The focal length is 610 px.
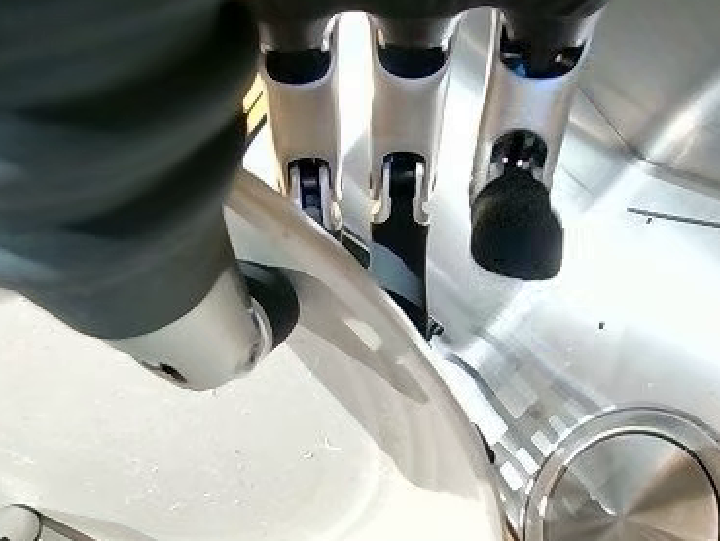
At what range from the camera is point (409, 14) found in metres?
0.088

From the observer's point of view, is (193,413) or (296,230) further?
(193,413)

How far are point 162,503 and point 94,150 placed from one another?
0.527 ft

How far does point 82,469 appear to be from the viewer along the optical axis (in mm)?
178

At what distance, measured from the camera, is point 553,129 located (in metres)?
0.144

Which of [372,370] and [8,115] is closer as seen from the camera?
[8,115]

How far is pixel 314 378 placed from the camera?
0.462 ft

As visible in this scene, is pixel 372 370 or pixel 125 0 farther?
pixel 372 370

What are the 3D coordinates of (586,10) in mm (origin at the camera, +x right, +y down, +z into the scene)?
(33, -37, 98)

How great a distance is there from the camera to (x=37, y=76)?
0.155 feet

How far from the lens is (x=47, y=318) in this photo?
0.487 ft

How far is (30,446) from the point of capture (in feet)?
0.568

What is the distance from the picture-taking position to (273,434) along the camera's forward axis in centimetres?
15.8

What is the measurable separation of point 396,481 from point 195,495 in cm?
6.8

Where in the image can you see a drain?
(639, 524)

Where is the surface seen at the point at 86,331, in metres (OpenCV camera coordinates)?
(-0.034, 0.008, 0.074)

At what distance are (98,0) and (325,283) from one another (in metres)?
0.063

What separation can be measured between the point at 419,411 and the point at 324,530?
75mm
